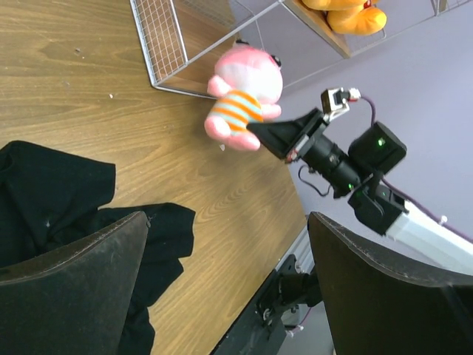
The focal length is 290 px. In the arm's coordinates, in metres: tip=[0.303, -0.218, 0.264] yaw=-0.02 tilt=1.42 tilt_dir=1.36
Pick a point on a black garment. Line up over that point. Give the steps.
Black garment: at (53, 190)
Where the gripper would land: (36, 266)
Error right in the image ≈ -0.010 m (measured parallel to the ground, though from here the point appears right of the landing spot)
Error up in the image ≈ 0.076 m
Image right, in the arm's axes = (cos(yaw), sin(yaw)) = (cos(-0.02), sin(-0.02)) = (1.000, -0.020)
Image up, in the arm's axes = (-sin(yaw), cos(yaw)) = (0.020, 1.000)
Move = error right · image right + error up · image up = -0.010 · (1.000, -0.020) + 0.076 · (0.020, 1.000) = (-0.008, 0.076) m
New position = tip + move = (0.303, -0.218) + (-0.008, 0.076) = (0.295, -0.142) m
Length of the move = √((-0.008)² + 0.076²) = 0.076 m
Lined up already (within 0.02 m)? 0.076 ≥ 0.02, so no
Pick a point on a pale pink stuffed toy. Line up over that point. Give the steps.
Pale pink stuffed toy: at (245, 83)
Where the gripper would land: (36, 266)
Error right in the image ≈ 0.173 m
Error up in the image ≈ 0.295 m
Image right, in the arm's axes = (cos(yaw), sin(yaw)) = (cos(-0.02), sin(-0.02)) = (1.000, -0.020)
Image up, in the arm's axes = (-sin(yaw), cos(yaw)) = (0.020, 1.000)
Move = error right · image right + error up · image up = 0.173 · (1.000, -0.020) + 0.295 · (0.020, 1.000) = (0.179, 0.292) m
New position = tip + move = (0.303, -0.218) + (0.179, 0.292) = (0.482, 0.074) m
Length of the move = √(0.179² + 0.292²) = 0.342 m
Lined up already (within 0.02 m)? 0.342 ≥ 0.02, so no
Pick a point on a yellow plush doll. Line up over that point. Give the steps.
Yellow plush doll: at (357, 18)
Where the gripper would land: (36, 266)
Error right in the image ≈ 0.237 m
Error up in the image ≈ 0.376 m
Image right, in the arm's axes = (cos(yaw), sin(yaw)) = (cos(-0.02), sin(-0.02)) = (1.000, -0.020)
Image up, in the arm's axes = (-sin(yaw), cos(yaw)) = (0.020, 1.000)
Move = error right · image right + error up · image up = 0.237 · (1.000, -0.020) + 0.376 · (0.020, 1.000) = (0.245, 0.371) m
New position = tip + move = (0.303, -0.218) + (0.245, 0.371) = (0.548, 0.153) m
Length of the move = √(0.245² + 0.371²) = 0.445 m
Lined up already (within 0.02 m)? 0.445 ≥ 0.02, so no
